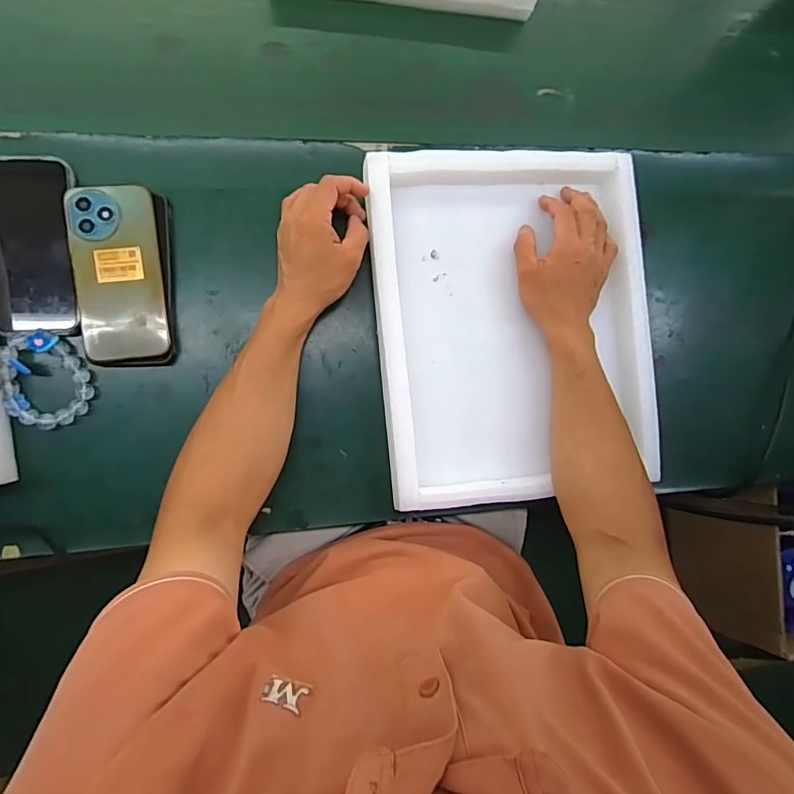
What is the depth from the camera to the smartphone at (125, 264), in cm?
44.7
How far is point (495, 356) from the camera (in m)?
0.48
